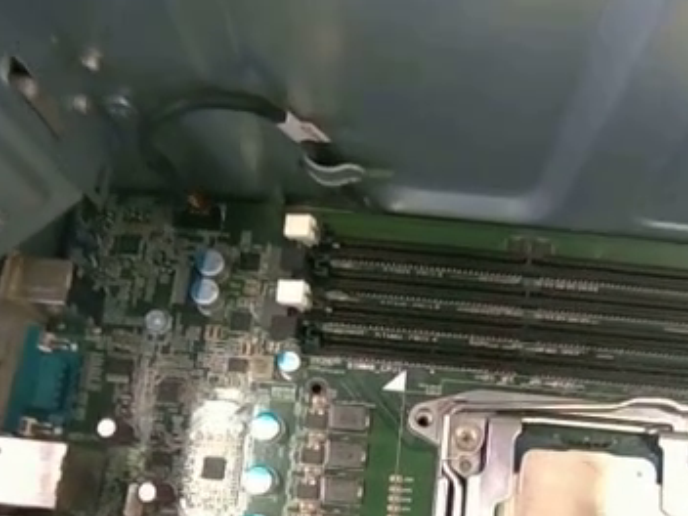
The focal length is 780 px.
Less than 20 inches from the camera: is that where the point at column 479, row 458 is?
Yes.
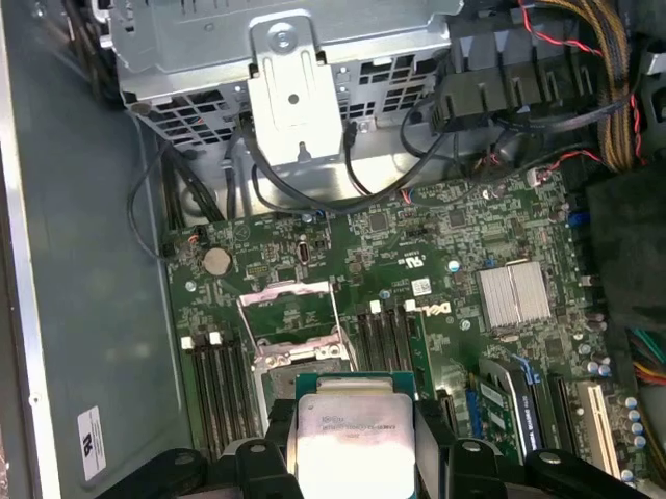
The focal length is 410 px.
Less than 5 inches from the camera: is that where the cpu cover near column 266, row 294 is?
No.
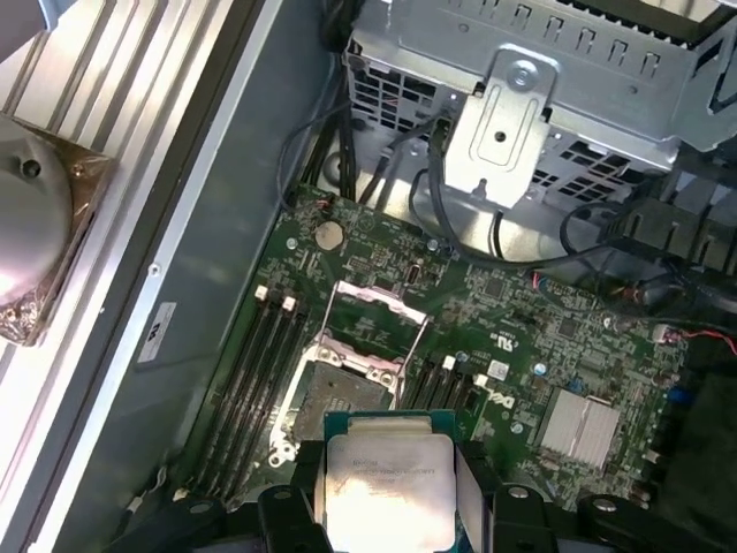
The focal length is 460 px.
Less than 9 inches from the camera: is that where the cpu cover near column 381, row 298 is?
No.
